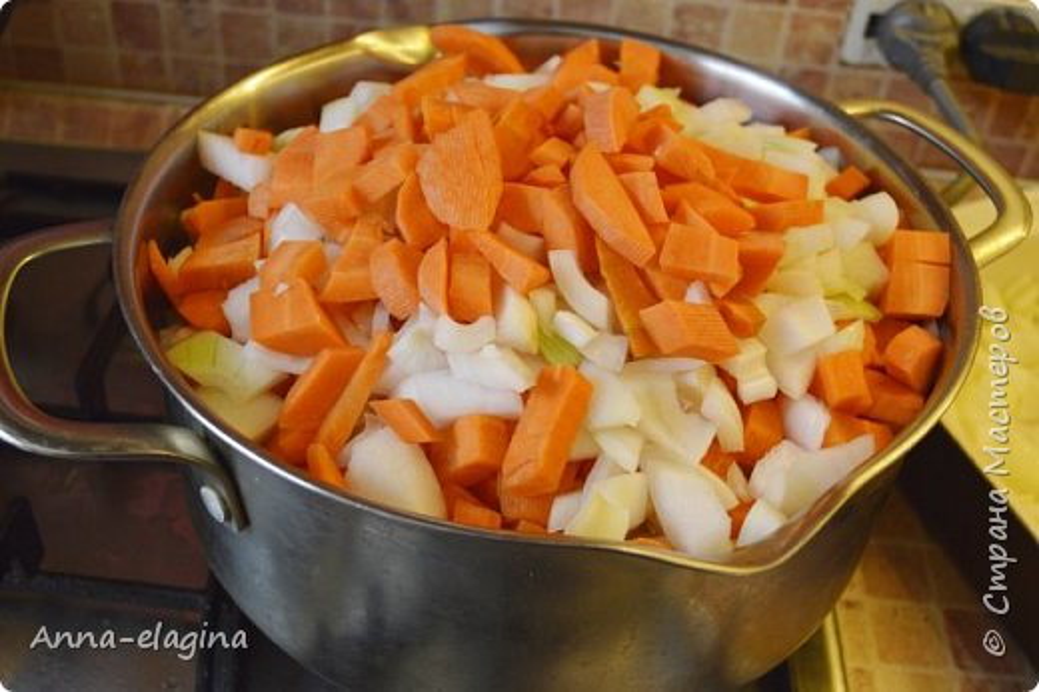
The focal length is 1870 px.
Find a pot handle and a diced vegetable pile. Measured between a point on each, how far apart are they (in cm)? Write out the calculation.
Pot handle: at (972, 165), depth ≈ 58.6 cm
Diced vegetable pile: at (556, 303), depth ≈ 53.0 cm
Gap across the image ≈ 13.9 cm
Depth gap = 58.6 - 53.0 = 5.6 cm
Straight-line distance = sqrt(gap across the image^2 + depth gap^2) = sqrt(13.9^2 + 5.6^2) = 15.0 cm
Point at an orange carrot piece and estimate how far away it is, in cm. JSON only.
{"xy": [546, 433], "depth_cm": 50.0}
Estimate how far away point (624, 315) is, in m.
0.523
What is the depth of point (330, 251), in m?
0.548
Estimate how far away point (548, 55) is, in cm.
64.2
